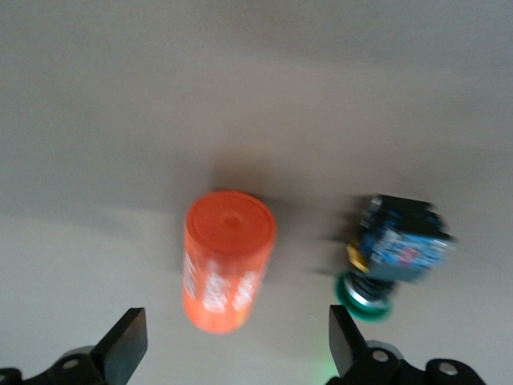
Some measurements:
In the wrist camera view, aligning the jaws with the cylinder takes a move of 0.4 cm to the left and 3.3 cm up.
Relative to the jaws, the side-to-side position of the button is 8.1 cm to the right.
